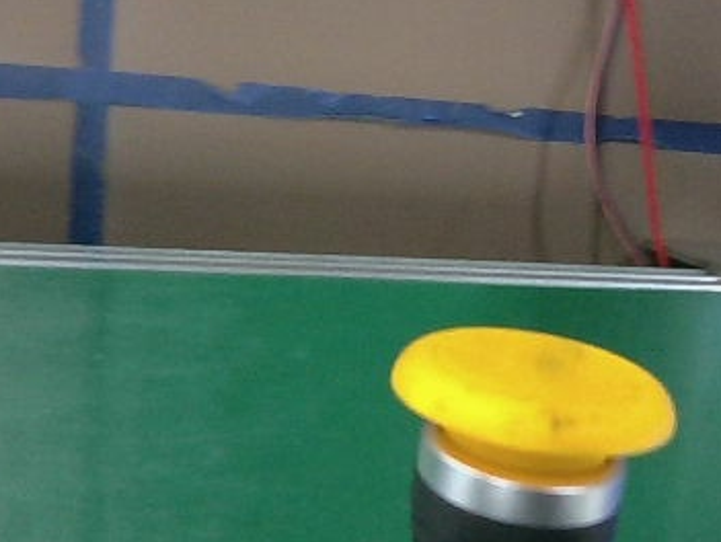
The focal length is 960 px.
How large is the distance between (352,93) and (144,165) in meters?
0.067

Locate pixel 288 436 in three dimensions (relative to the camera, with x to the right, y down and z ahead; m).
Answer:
(-0.018, 0.042, 0.245)

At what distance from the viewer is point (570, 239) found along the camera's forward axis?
314mm

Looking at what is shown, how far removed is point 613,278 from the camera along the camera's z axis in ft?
0.828

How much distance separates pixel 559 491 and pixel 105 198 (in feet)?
0.650

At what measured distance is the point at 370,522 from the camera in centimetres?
25.1

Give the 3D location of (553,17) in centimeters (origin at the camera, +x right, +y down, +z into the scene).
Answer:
(6.1, -8.0, 30.0)

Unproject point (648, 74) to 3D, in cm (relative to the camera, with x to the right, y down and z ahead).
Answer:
(9.4, -6.4, 30.8)

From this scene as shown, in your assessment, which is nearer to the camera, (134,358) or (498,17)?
(134,358)

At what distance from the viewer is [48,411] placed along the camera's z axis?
0.236 m

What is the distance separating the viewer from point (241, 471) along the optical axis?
24.5 centimetres

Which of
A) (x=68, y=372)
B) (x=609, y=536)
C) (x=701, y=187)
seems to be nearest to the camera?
(x=609, y=536)

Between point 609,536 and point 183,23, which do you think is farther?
point 183,23

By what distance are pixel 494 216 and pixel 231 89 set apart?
0.303 ft

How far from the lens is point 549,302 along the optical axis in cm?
24.5

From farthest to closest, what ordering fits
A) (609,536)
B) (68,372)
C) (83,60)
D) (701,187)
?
(701,187) > (83,60) > (68,372) > (609,536)

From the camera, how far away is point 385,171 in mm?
303

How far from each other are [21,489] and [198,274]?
0.069 m

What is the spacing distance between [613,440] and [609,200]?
0.616ft

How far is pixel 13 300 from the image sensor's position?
0.230 meters

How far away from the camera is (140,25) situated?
28.6cm

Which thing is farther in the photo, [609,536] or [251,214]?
[251,214]

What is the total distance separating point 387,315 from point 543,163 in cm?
9.7
